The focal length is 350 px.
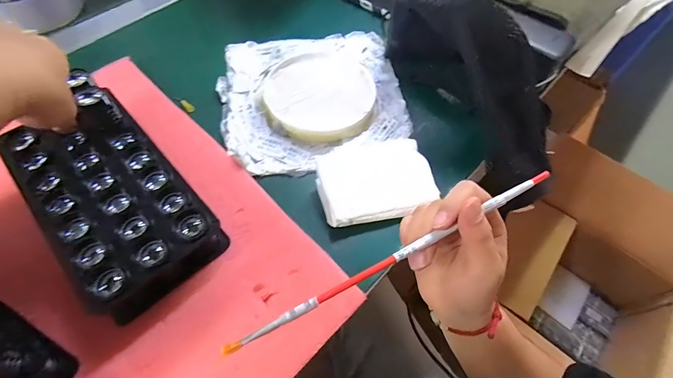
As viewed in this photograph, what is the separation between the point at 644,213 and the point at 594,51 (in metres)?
0.542

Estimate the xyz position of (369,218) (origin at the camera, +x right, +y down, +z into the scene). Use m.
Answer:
(0.029, 0.027, 0.312)

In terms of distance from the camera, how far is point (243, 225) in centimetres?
30.5

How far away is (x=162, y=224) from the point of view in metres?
0.266

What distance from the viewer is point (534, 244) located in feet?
2.674

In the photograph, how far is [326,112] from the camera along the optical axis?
1.216 ft

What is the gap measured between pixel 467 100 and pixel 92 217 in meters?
0.368

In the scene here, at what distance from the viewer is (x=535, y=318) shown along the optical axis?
0.921 m

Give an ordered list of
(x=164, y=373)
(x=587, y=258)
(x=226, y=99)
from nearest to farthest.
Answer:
(x=164, y=373) < (x=226, y=99) < (x=587, y=258)

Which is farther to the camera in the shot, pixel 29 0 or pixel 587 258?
pixel 587 258

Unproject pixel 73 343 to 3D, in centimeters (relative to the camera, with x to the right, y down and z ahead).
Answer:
(-18.7, 11.0, 24.9)

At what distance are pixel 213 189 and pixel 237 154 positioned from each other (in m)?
0.044

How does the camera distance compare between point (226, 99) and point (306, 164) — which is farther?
point (226, 99)

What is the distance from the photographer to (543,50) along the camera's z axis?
1.240ft

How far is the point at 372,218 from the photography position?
313mm

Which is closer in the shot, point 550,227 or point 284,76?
point 284,76

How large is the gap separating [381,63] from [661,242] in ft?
2.601

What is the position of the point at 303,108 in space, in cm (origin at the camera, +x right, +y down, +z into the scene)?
(-3.5, -8.6, 37.4)

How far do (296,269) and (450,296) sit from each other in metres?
0.122

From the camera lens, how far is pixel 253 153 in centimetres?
35.0

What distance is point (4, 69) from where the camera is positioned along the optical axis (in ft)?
0.600

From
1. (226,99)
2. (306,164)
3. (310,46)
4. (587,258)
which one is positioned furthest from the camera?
(587,258)

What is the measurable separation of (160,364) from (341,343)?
386 millimetres
